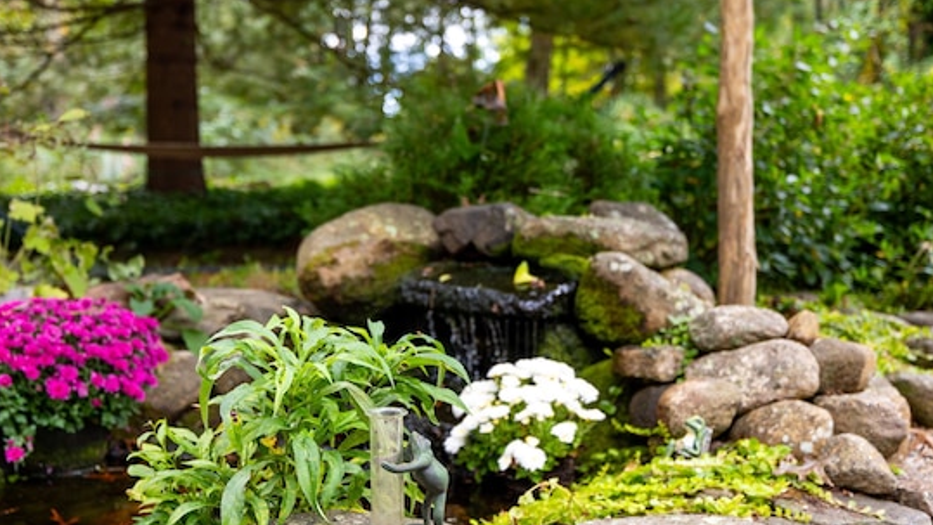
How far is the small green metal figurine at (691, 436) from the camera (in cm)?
400.0
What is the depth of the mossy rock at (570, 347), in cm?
519.9
